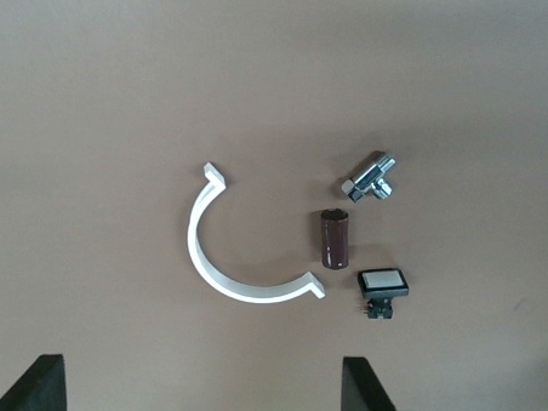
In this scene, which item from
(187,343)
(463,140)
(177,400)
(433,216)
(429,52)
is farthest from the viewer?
(177,400)

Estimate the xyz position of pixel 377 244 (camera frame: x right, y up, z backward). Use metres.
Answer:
(0.116, -0.044, -0.546)

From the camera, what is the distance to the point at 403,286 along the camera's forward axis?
0.54m

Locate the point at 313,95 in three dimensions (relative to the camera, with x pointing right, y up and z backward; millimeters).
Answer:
(38, 110, -472)

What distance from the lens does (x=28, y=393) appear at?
118mm

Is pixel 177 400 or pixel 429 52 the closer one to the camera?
pixel 429 52

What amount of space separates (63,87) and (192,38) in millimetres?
138

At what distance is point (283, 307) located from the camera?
57.3 cm

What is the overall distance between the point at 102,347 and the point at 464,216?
46.3cm

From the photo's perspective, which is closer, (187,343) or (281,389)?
(187,343)

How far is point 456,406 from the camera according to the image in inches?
25.84

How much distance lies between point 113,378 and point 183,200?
0.28 m

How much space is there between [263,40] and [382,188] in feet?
0.63

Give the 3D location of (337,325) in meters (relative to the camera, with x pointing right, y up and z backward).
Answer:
(0.077, -0.148, -0.589)

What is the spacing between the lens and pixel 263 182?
0.51 meters

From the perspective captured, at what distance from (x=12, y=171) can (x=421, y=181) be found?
0.44m

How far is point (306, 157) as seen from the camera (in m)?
0.50

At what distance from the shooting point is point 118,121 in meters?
0.47

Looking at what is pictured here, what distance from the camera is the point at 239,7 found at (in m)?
0.43

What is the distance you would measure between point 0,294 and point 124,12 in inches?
14.30

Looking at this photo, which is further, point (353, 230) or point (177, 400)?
point (177, 400)

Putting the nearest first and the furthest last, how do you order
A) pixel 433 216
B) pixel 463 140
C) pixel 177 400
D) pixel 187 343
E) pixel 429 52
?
pixel 429 52, pixel 463 140, pixel 433 216, pixel 187 343, pixel 177 400

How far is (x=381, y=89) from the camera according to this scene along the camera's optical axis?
0.47m
